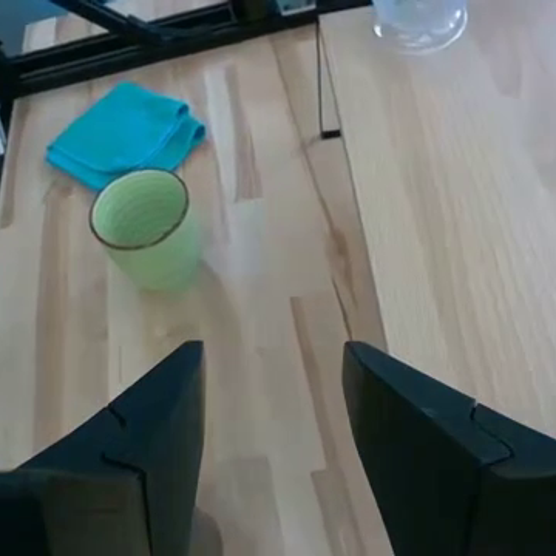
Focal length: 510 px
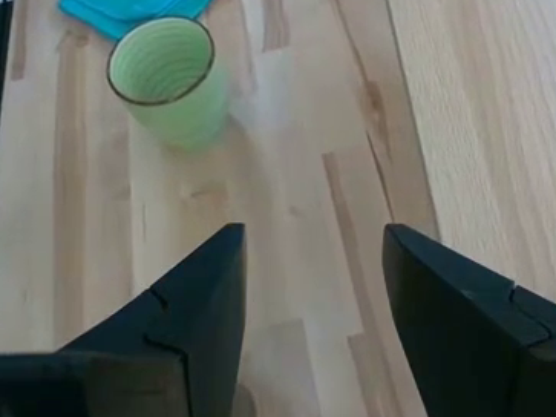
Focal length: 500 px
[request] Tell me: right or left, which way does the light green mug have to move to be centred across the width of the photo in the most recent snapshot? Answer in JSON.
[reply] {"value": "right"}
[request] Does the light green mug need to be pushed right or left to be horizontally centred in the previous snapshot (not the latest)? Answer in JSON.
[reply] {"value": "right"}
